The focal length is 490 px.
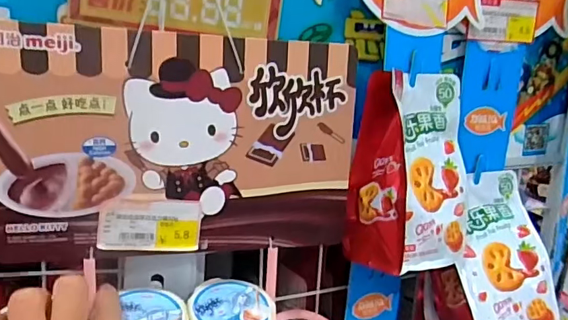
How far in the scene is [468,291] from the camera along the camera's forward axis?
41.4 cm

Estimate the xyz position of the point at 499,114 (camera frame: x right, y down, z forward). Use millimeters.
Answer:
(198, -42, 454)

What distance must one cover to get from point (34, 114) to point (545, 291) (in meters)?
0.435

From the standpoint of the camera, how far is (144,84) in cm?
32.8

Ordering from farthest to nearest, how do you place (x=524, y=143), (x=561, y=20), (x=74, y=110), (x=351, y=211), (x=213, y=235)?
(x=524, y=143) > (x=561, y=20) > (x=351, y=211) > (x=213, y=235) > (x=74, y=110)

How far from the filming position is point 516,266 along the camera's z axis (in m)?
0.437

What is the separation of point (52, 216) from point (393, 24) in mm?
284

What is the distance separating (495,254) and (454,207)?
0.077 m

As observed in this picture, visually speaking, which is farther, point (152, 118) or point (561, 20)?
point (561, 20)

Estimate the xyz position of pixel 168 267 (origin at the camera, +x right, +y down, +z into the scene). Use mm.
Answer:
(-91, 85, 383)

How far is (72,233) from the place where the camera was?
1.096 feet

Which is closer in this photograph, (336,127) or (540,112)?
(336,127)

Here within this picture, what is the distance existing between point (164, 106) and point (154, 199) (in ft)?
0.214

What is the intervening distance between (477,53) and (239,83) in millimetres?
226

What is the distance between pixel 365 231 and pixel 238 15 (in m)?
0.192

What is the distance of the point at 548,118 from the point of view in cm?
50.6

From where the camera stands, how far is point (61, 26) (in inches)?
12.11

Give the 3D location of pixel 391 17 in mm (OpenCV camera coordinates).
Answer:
(82, -109, 382)

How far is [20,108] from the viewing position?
12.13 inches

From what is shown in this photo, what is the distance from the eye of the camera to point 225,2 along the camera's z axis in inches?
13.23

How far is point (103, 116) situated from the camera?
12.78 inches

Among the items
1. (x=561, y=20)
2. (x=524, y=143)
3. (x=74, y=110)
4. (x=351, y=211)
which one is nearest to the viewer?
(x=74, y=110)

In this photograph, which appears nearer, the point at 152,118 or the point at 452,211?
the point at 152,118
